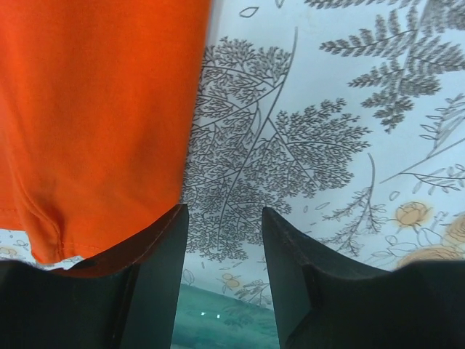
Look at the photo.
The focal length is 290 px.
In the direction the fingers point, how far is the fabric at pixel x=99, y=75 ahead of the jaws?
About 3.0 centimetres.
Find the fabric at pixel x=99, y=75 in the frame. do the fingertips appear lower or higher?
In the frame, the fingertips appear lower than the fabric at pixel x=99, y=75.
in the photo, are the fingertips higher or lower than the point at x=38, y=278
The fingertips are higher in the photo.
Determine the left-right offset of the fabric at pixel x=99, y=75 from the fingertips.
Roughly 5.4 centimetres left for the fabric at pixel x=99, y=75.
